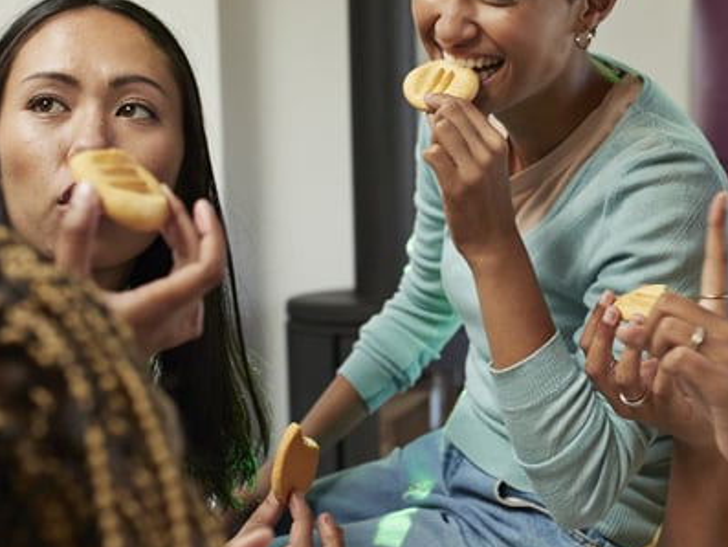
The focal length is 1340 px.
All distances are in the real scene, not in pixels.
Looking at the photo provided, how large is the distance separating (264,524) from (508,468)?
0.30 meters

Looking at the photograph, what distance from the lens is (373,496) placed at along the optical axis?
1555 mm

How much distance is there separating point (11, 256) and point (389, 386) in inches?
45.4

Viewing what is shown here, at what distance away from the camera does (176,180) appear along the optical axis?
145cm

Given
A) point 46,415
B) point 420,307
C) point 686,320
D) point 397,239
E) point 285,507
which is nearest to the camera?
point 46,415

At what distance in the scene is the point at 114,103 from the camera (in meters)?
1.39

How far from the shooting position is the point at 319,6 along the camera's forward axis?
11.0 feet

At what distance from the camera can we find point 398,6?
10.3ft

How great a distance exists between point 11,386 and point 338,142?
2.80m

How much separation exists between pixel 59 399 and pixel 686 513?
2.36ft

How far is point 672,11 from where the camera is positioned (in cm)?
350

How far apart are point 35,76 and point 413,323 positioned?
2.10 ft

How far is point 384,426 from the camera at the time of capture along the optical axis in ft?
10.7

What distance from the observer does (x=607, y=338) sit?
1126 mm

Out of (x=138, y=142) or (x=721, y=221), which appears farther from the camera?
(x=138, y=142)

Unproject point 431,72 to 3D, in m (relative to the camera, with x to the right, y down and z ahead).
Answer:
(0.07, -0.22, 1.45)

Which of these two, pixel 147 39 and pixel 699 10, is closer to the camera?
pixel 147 39

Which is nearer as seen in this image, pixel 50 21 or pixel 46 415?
pixel 46 415

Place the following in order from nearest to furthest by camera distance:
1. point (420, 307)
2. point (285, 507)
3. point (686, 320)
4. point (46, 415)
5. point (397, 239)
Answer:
point (46, 415), point (686, 320), point (285, 507), point (420, 307), point (397, 239)

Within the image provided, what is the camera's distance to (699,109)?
354 cm

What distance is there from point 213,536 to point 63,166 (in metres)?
0.75

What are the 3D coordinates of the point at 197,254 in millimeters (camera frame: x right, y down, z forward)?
(-124, -14, 997)

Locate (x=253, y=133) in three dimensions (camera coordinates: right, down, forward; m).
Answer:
(-0.28, -0.36, 3.40)
